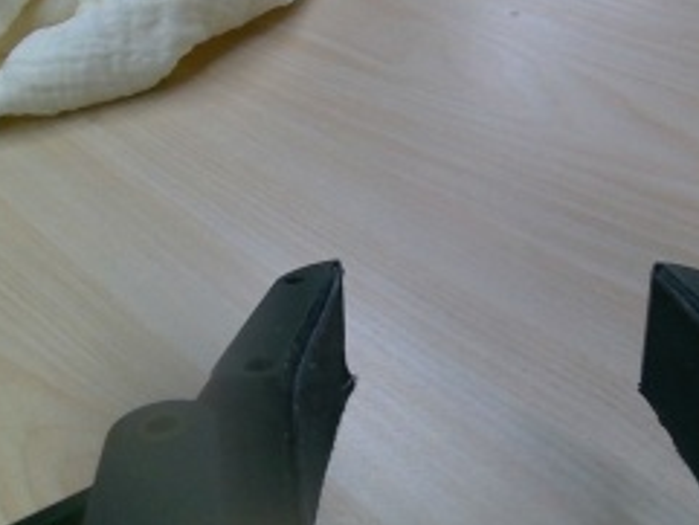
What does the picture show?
Two dark gripper fingers over a light wood-grain surface, with part of a pale, crumpled cloth at the top left.
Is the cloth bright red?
No, it's pale cream.
For point 73,297 and point 282,27, whose distance to the camera is larger?
point 282,27
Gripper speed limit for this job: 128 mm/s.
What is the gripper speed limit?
The gripper speed limit is 128 mm/s.
Work out how far the cloth at 88,10 is from the camera's viewpoint. Measure in cm.
25.1
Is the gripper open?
Yes, its two fingers are spread apart.
